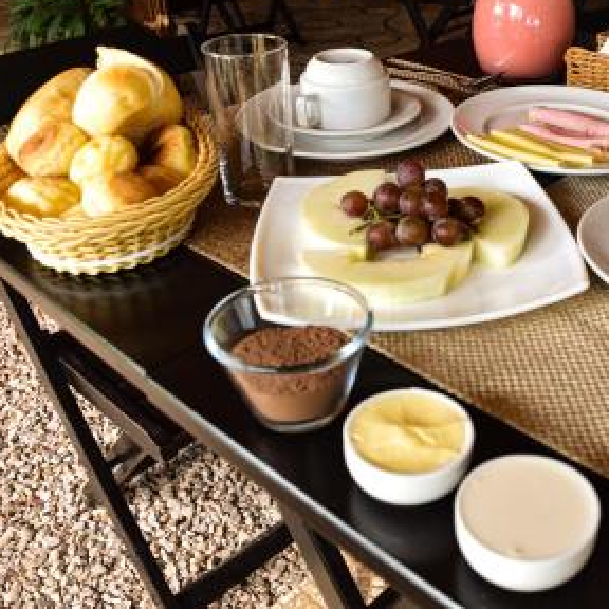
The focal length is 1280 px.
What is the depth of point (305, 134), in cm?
110.7
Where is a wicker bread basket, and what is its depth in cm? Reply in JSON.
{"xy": [102, 231], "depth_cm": 87.4}
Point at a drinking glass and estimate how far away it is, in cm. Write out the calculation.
Location: (250, 113)
Opposite edges: (244, 34), (256, 206)
Size in the image = √((256 − 244)² + (206 − 34)²) = 172 px
Actual size ≈ 13.6 cm
Distance = focal length × actual size ÷ size in the image = 1280 × 13.6 ÷ 172 = 101.2 cm
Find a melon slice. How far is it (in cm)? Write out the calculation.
Location: (394, 273)
Opposite edges: (305, 265), (464, 273)
Size in the image = √((464 − 305)² + (273 − 265)²) = 159 px
Actual size ≈ 10.6 cm
Distance = focal length × actual size ÷ size in the image = 1280 × 10.6 ÷ 159 = 85.3 cm
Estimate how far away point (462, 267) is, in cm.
87.2
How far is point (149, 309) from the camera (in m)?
0.877
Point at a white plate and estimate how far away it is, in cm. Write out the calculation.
Location: (478, 288)
Opposite edges: (254, 237), (584, 267)
Size in the image = √((584 − 254)² + (267 − 237)²) = 331 px
Actual size ≈ 23.2 cm
Distance = focal length × actual size ÷ size in the image = 1280 × 23.2 ÷ 331 = 89.7 cm
